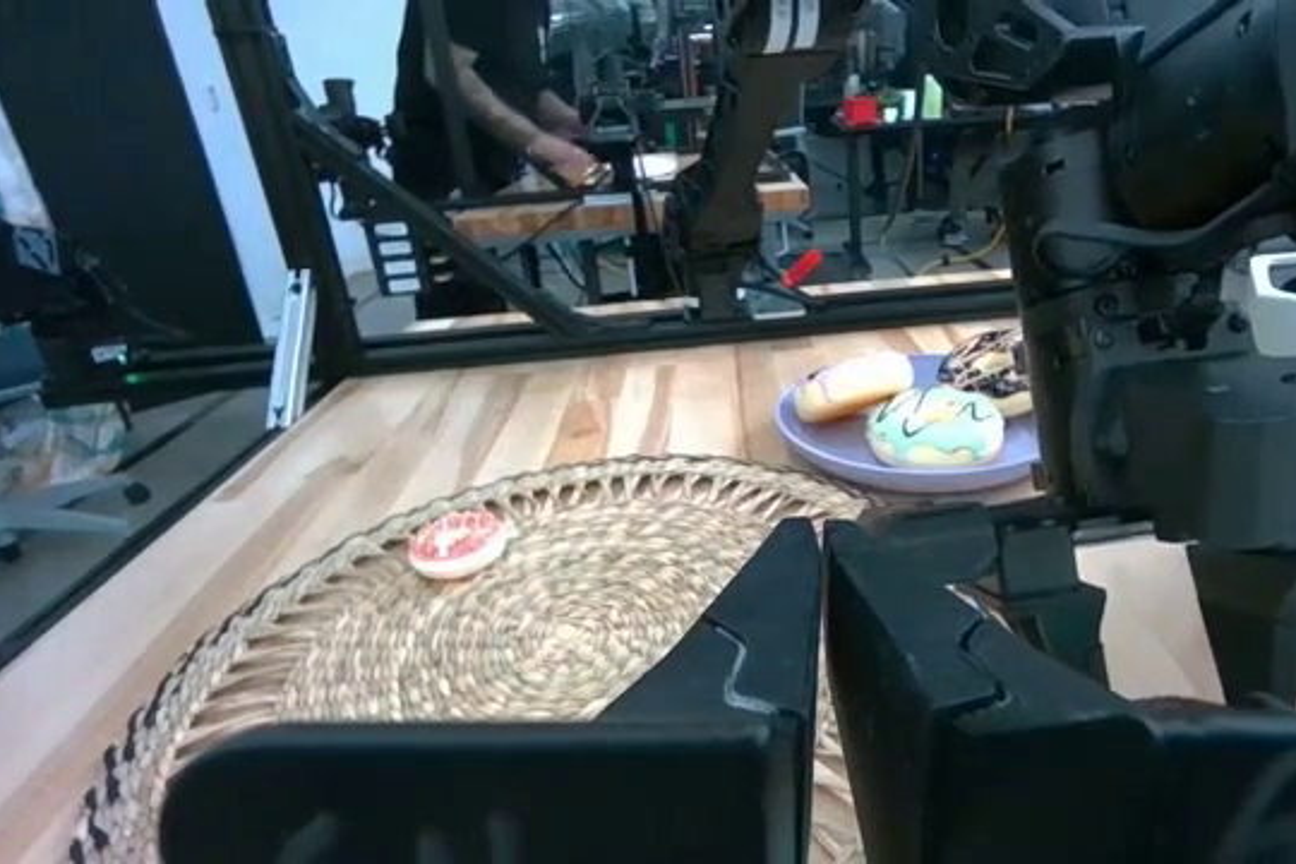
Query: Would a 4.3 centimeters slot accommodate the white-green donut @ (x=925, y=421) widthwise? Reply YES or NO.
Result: NO
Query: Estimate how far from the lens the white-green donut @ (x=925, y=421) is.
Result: Its depth is about 18.6 inches.
